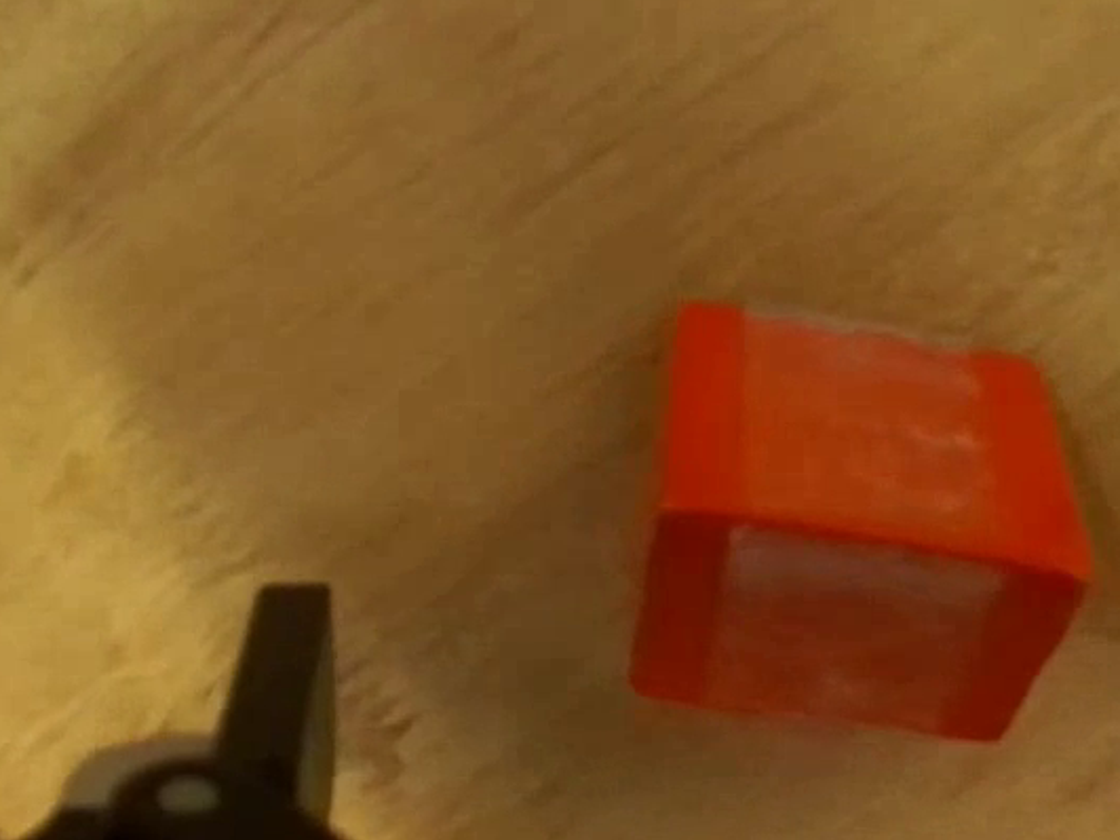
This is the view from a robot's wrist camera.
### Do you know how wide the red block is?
1.6 inches.

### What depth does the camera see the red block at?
5.7 inches.

